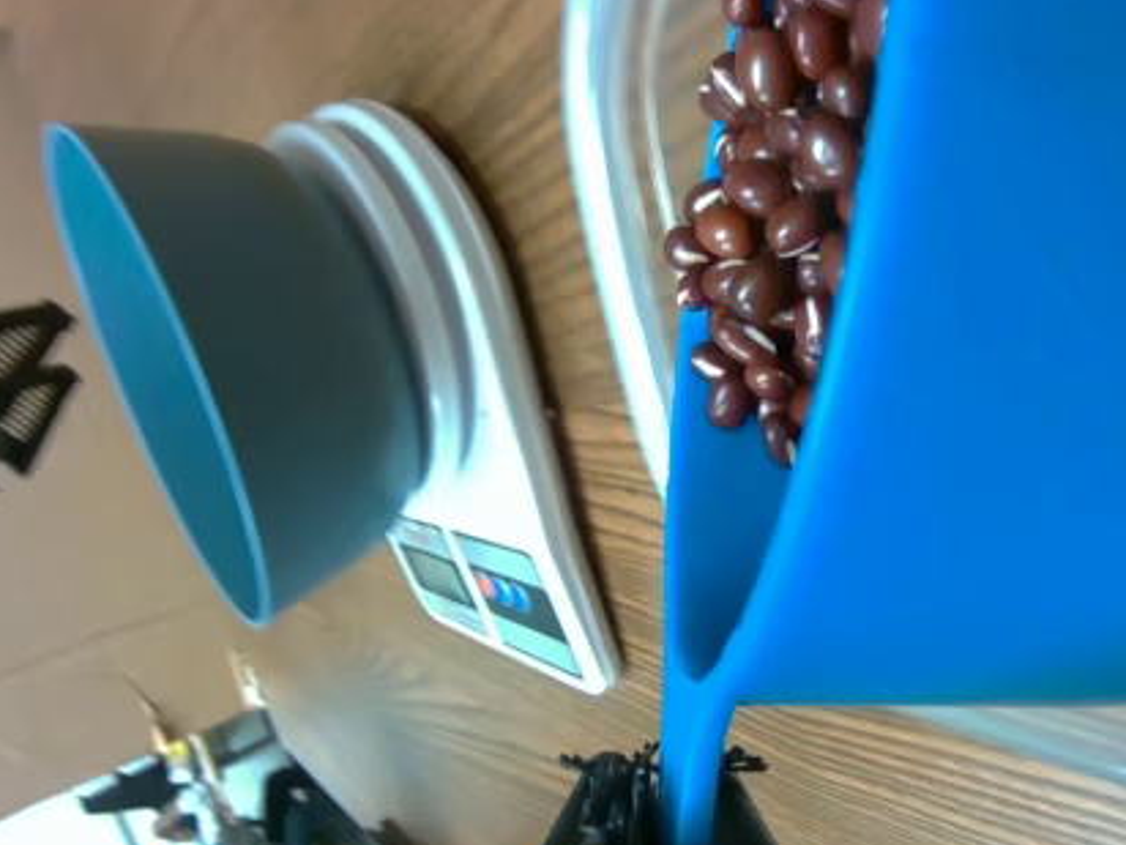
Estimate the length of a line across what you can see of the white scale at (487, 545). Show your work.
True size ≈ 21.6 cm
Edge pixels: (355, 102), (527, 665)
Apparent size = √((527 − 355)² + (665 − 102)²) = 589 px
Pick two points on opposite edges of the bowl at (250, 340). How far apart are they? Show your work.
True size ≈ 13.6 cm
Edge pixels: (163, 131), (348, 564)
Apparent size = √((348 − 163)² + (564 − 131)²) = 471 px
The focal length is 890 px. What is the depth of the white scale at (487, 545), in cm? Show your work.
Depth = focal length × true size / apparent size = 890 × 21.6 / 589 = 32.6 cm
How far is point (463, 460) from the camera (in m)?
0.31
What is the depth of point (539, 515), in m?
0.30
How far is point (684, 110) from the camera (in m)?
0.12
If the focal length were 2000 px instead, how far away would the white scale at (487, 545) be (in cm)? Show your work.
Depth = focal length × true size / apparent size = 2000 × 21.6 / 589 = 73.3 cm
